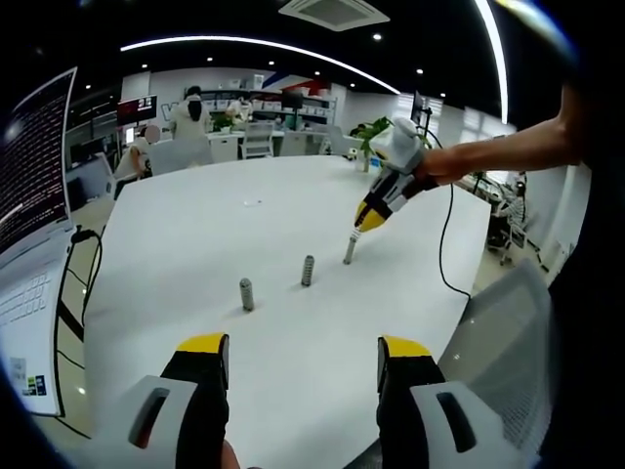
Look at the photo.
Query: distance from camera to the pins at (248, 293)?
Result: 26.2 centimetres
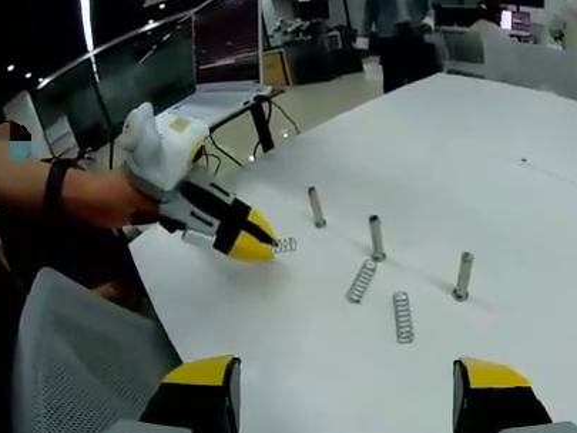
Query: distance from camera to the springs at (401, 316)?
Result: 26.5 centimetres
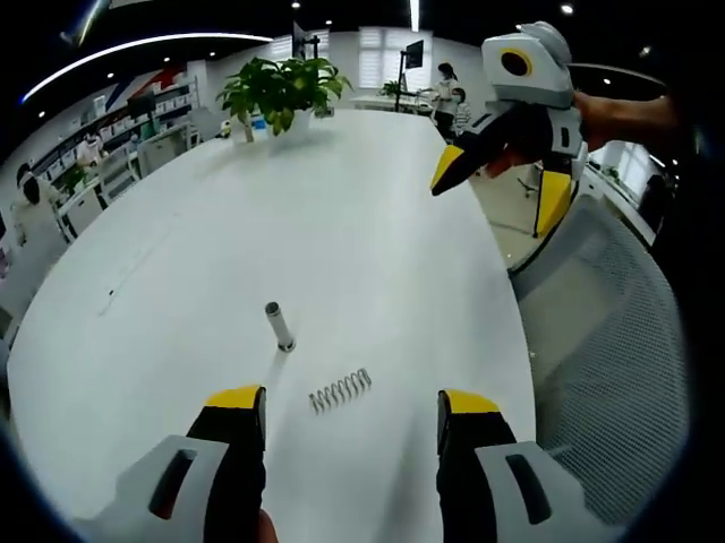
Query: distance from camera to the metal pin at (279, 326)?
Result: 18.0 centimetres
